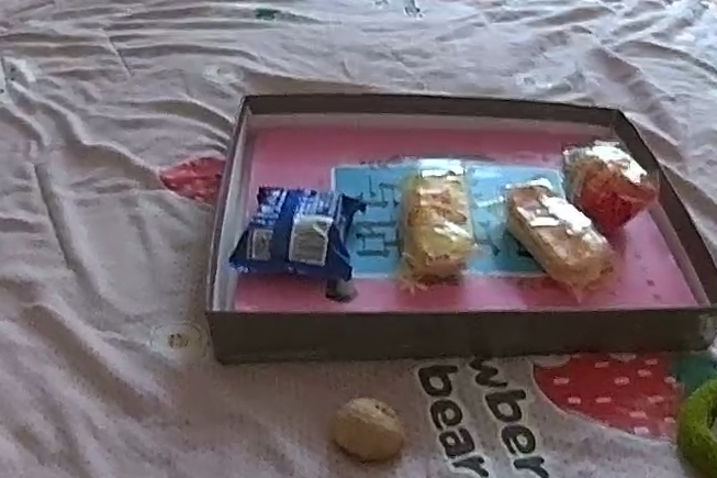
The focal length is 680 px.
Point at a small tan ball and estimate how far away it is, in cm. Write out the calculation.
Position in the image: (367, 429)
Edge pixels: (334, 416), (404, 445)
Span in the image = √((404 − 334)² + (445 − 416)²) = 76 px
True span ≈ 3.7 cm
Depth = focal length × true span ÷ span in the image = 680 × 3.7 ÷ 76 = 33.1 cm
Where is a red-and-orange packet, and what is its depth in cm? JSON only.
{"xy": [611, 181], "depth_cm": 41.7}
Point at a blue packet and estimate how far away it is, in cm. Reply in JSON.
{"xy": [294, 231], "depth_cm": 39.5}
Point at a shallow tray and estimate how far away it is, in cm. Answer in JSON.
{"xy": [469, 333], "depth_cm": 36.7}
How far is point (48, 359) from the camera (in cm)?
35.3
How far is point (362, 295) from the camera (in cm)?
40.0
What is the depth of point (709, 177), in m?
0.51
